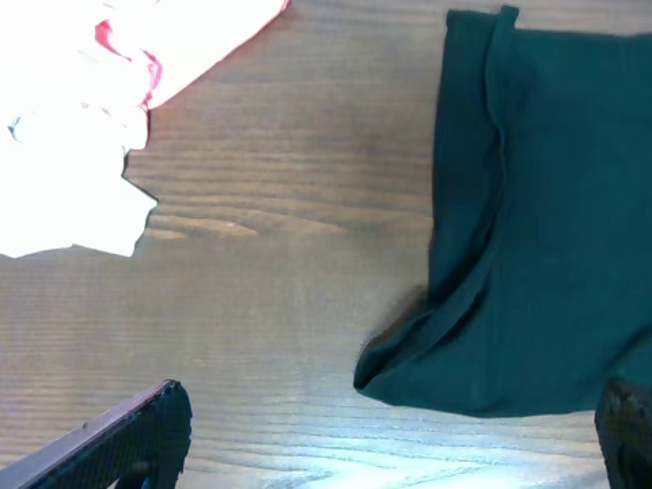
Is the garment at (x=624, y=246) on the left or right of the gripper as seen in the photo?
Right.
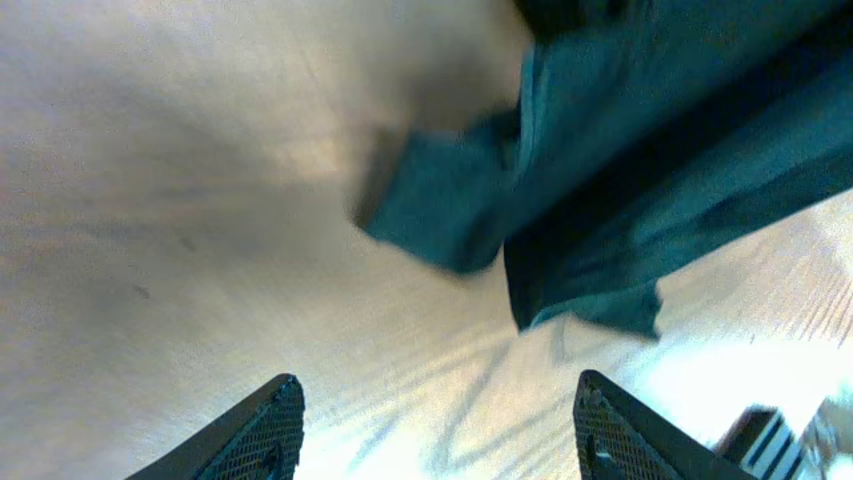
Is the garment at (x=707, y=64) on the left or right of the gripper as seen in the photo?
Right.
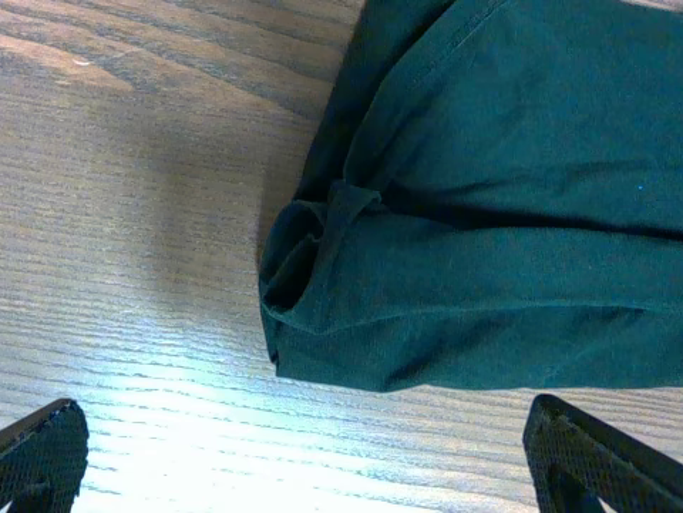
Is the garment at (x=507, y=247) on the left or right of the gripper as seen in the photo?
Right.
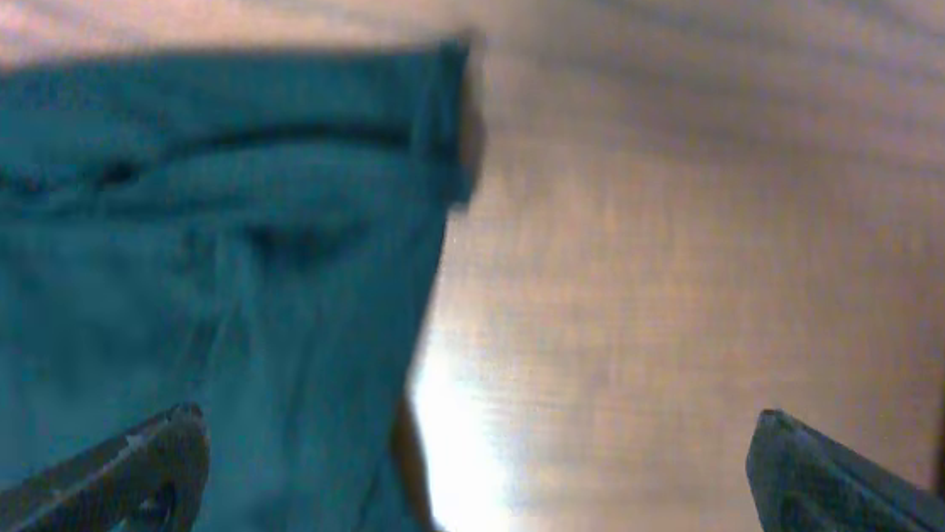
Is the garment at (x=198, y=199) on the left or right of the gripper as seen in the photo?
Left.
